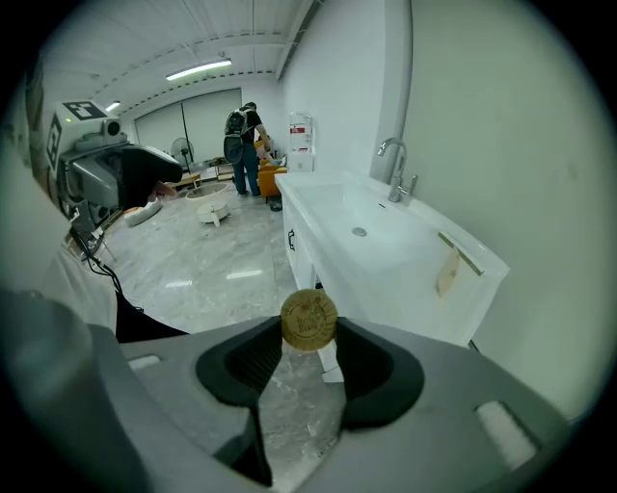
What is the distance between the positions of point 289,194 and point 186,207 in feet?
8.996

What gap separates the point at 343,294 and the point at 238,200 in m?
2.597

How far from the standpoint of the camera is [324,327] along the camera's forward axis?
0.332 feet

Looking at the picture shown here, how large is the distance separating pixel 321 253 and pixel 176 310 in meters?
1.214

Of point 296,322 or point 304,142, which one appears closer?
point 296,322

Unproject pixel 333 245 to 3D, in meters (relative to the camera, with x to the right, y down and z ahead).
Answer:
(0.054, -0.002, 0.309)

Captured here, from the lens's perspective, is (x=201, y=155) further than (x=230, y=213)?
Yes

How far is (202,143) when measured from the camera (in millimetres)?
3072

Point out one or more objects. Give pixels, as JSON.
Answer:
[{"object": "person", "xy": [241, 146]}]

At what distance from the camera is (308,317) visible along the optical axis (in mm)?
104

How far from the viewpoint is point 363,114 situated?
0.626 metres

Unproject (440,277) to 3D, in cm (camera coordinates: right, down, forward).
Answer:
(29.6, 7.1, 25.8)

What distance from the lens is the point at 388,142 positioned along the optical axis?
1.302ft

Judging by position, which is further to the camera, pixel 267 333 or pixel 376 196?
pixel 376 196

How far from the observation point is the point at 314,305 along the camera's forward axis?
107mm

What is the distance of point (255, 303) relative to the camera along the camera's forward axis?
0.943m

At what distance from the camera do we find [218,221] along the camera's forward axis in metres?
1.674

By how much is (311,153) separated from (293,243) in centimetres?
126.7
